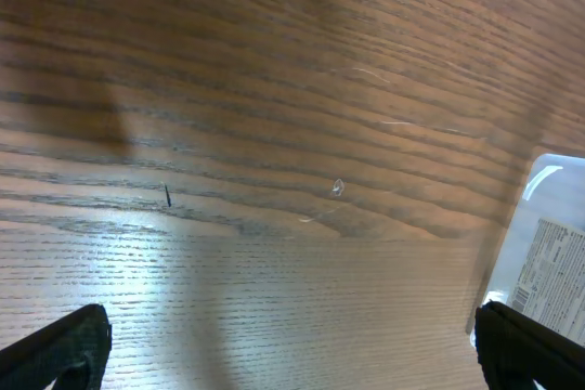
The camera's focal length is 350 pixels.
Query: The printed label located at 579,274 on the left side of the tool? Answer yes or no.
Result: No.
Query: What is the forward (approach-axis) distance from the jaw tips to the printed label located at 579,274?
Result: About 9.6 centimeters.
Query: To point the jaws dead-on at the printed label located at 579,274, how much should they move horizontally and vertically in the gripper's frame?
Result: Right by 16.4 centimeters; down by 6.2 centimeters.
